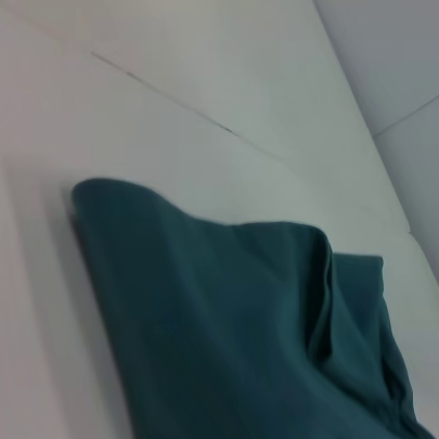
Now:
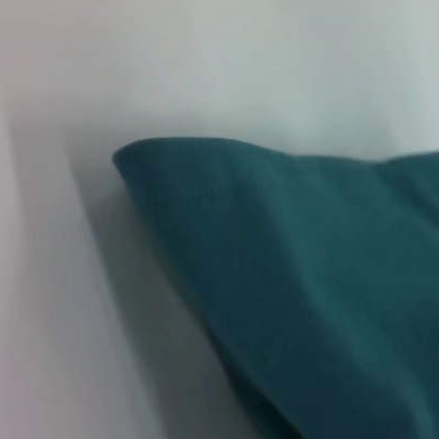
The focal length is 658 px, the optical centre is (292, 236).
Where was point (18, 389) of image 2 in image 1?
out of view
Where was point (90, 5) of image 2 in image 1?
[6, 217]
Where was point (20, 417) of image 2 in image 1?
out of view
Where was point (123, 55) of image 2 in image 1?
[30, 253]
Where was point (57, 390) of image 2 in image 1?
out of view
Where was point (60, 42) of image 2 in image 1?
out of view
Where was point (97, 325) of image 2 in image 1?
out of view
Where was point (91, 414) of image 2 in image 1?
out of view
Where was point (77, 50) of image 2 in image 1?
out of view
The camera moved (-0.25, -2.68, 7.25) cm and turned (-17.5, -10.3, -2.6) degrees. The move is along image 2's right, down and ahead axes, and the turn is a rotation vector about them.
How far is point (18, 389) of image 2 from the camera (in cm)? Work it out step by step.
Match in image 1: out of view, so can't triangulate
Estimated depth ≈ 17.7 cm
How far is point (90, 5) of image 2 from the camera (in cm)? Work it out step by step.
Match in image 1: (6, 217)
Lens distortion: small
Without the rotation = (6, 217) rotated by (17.5, 10.3, 2.6) degrees = (132, 4)
Shift in x = 132 − 90 = 42 px
Pixels from centre = 132 − 292 = -160 px
Depth = (focal length × move right − pixels from centre × move ahead) ÷ shift = (658 × (-0.25) − (-160) × 7.25) ÷ 42 = (-164.5 − (-1160)) ÷ 42 = 995.5 ÷ 42 = 23.7 cm
